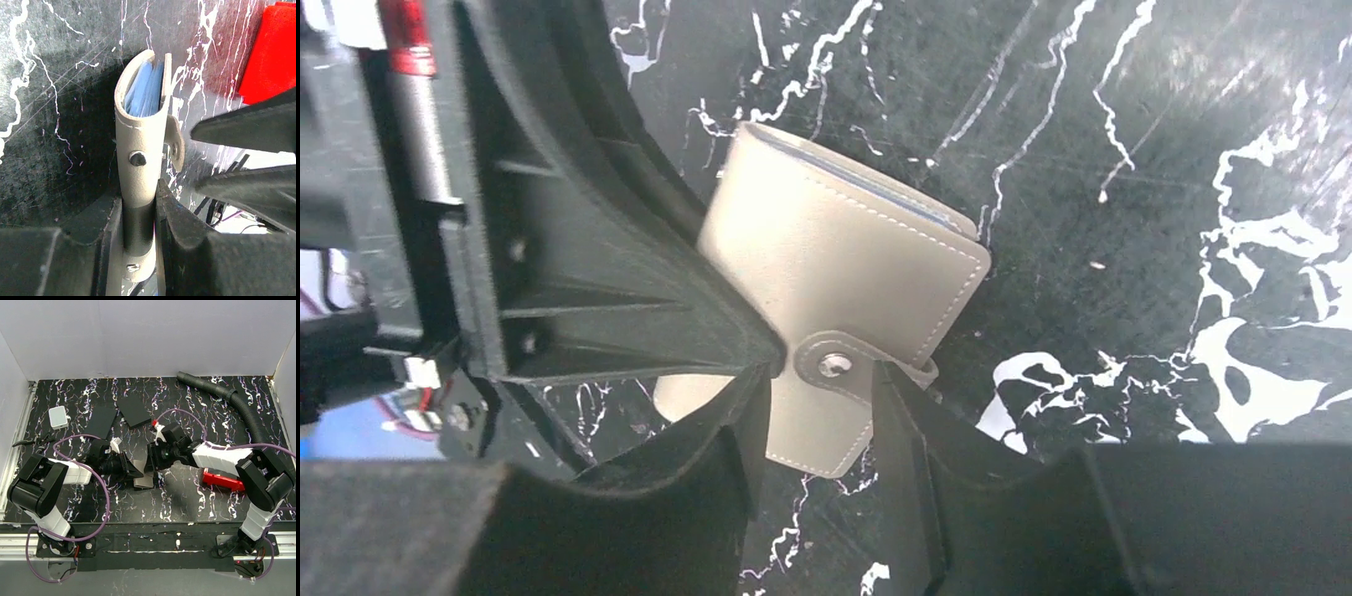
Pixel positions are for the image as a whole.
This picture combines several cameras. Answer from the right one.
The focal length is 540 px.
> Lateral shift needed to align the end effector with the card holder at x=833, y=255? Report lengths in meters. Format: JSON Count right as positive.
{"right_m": 0.004}
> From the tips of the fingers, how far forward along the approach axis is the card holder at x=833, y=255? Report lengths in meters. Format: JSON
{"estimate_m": 0.026}
